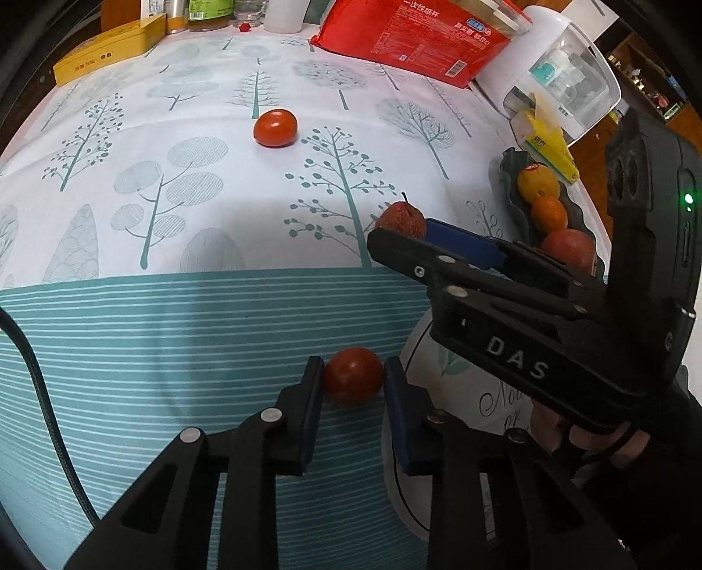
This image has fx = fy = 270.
Please compare the spot at pixel column 223, row 397 and the spot at pixel column 554, row 308 and say which is nearer to the camera. Format: JSON
Answer:
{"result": "spot at pixel column 554, row 308"}
Please compare the spot at pixel column 373, row 174 and the spot at pixel column 193, row 347 and say which is nearer to the camera. Format: JSON
Answer:
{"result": "spot at pixel column 193, row 347"}
Please compare the spot at pixel column 298, row 141 and the spot at pixel column 425, row 436 and say which is nearer to the camera. Format: JSON
Answer:
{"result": "spot at pixel column 425, row 436"}
Tell me how far it is between the spot at pixel column 193, row 347 and the spot at pixel column 298, row 141. (Unit: centimeters) Format: JSON
Answer:
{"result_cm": 15.7}
How far does the spot at pixel column 424, row 126 lie from the point of view of this shot? (Unit: centimeters) Format: JSON
Answer:
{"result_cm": 23.8}
How far is the spot at pixel column 373, row 174 located from the spot at pixel column 424, row 126? (Unit: centimeters) Format: JSON
Answer:
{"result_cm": 12.1}
